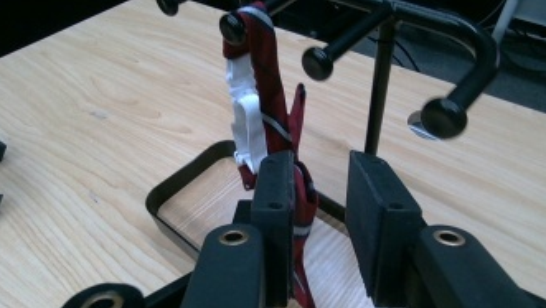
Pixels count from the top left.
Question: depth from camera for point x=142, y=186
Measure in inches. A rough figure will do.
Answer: 13 inches

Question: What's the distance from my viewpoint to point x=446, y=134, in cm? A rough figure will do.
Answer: 10 centimetres

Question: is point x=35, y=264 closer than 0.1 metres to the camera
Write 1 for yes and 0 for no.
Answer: 0

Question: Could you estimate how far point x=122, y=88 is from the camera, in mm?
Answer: 459 millimetres

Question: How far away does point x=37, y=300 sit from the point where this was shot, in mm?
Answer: 269 millimetres

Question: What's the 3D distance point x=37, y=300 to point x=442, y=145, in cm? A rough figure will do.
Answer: 37 centimetres

